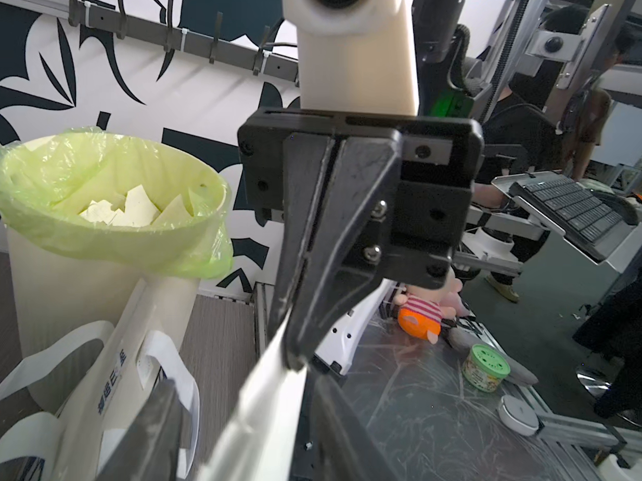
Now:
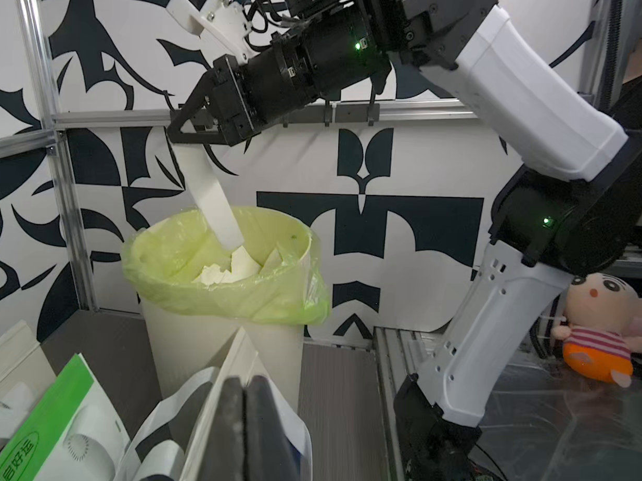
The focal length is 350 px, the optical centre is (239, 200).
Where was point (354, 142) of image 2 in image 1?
[275, 100]
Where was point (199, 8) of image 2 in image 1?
out of view
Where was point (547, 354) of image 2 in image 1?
[386, 315]
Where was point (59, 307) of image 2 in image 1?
out of view
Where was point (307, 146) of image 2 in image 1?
[228, 91]
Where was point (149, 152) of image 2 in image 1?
[31, 46]
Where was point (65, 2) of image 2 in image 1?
out of view
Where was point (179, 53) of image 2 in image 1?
out of view
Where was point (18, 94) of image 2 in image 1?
out of view
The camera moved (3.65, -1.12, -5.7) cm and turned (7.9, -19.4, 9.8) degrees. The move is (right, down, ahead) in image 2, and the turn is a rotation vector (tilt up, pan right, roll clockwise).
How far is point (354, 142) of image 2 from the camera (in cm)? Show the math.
In image 1: (275, 100)
Lens distortion: small, but non-square pixels can throw off triangulation
Depth ≈ 67.0 cm
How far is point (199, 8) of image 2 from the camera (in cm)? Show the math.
In image 1: out of view, so can't triangulate
Depth ≈ 29.9 cm
